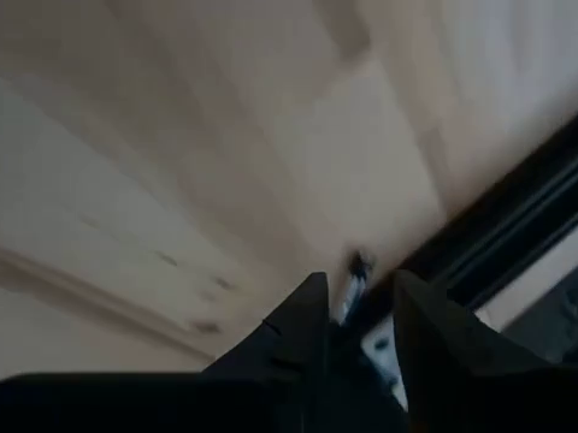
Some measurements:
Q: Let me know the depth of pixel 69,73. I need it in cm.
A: Approx. 10.7 cm
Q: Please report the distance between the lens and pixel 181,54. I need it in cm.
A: Approx. 11.5 cm
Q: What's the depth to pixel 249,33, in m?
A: Approx. 0.119 m
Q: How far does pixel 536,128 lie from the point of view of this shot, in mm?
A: Approx. 200 mm
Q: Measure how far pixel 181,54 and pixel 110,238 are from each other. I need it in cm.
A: Approx. 6.6 cm
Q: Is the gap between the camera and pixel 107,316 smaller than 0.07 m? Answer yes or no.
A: No
